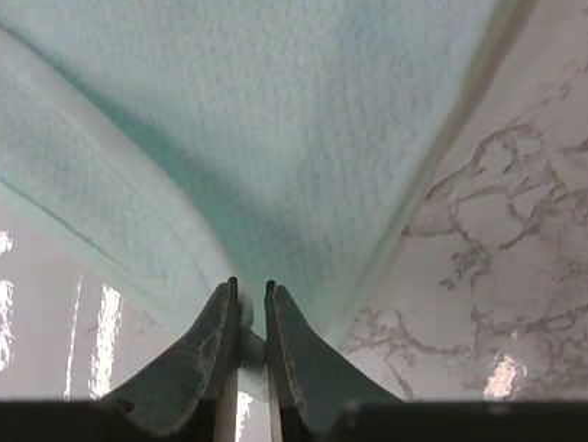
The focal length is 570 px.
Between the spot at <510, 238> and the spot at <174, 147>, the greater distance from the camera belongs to the spot at <174, 147>.
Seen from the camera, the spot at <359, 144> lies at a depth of 163 mm.
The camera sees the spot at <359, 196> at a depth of 167 mm.
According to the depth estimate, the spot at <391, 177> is 163 mm from the camera.
